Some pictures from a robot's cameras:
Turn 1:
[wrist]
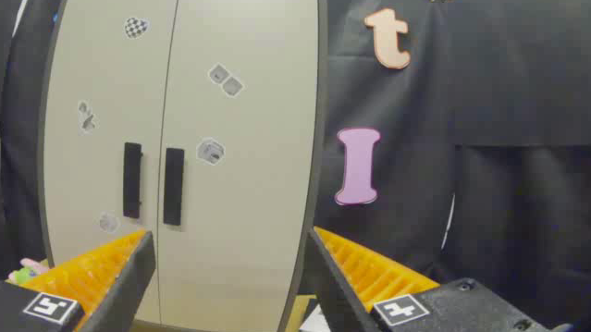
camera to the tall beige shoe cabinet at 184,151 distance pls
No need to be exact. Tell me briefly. Roughly 45 cm.
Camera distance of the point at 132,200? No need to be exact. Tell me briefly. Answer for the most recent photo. Around 44 cm.
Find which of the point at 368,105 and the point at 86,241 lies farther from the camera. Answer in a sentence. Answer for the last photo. The point at 368,105 is farther.
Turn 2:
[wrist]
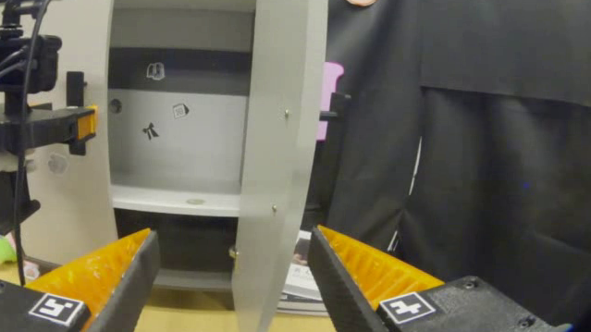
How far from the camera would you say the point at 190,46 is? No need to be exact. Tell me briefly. Maybe 52 cm.
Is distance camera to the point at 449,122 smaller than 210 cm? yes
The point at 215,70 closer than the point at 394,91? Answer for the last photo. yes
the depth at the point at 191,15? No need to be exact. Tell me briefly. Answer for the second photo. 49 cm.
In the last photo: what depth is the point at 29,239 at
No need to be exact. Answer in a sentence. It's roughly 39 cm from the lens.
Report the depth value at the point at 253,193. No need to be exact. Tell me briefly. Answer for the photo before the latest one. Close to 47 cm.
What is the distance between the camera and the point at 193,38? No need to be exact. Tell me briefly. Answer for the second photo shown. Estimated at 51 cm.
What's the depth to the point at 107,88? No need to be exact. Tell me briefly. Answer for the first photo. Approximately 41 cm.
